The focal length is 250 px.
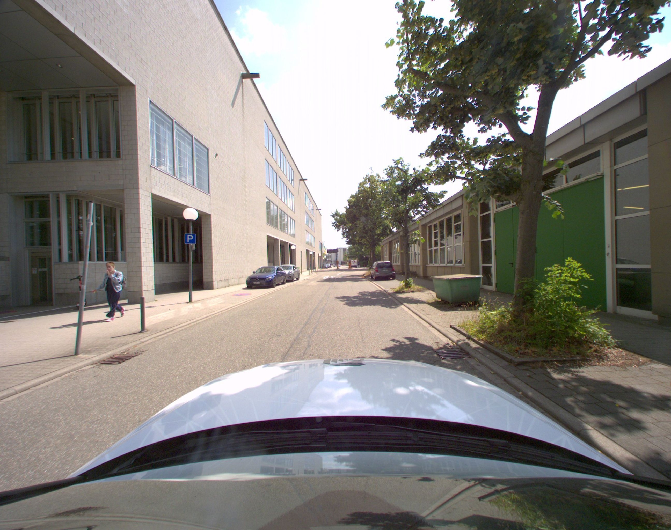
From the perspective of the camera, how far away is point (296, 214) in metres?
44.1

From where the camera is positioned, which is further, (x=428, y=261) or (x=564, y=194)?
(x=428, y=261)

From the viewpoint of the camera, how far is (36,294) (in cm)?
1109

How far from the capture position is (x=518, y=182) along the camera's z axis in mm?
4616

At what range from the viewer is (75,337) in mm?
5728

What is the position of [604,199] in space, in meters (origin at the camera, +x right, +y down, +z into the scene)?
(6.61, -1.57, 6.27)

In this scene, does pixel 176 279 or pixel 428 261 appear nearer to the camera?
pixel 176 279

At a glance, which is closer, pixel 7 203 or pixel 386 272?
pixel 7 203

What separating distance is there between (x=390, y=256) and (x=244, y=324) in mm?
30333

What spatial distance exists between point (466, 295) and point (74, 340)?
1010 centimetres

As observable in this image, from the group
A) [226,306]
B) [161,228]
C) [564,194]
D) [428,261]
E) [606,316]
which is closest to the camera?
[606,316]

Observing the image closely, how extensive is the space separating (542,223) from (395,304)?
5.49 metres

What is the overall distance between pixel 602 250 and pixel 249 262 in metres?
21.4

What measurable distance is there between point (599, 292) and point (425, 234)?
541 inches

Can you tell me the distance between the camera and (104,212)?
12.1 meters

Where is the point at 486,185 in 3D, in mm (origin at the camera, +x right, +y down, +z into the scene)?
(2767, -1448, 4736)

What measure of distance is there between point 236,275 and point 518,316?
61.4 feet

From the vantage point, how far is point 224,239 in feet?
57.9

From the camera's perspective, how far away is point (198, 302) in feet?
35.4

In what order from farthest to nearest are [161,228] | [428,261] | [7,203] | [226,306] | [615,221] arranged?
[428,261] → [161,228] → [7,203] → [226,306] → [615,221]

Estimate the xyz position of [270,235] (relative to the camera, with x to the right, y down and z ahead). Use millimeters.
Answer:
(-7909, -3176, 28380)

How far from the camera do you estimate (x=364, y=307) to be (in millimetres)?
8684

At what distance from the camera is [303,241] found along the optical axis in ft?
166
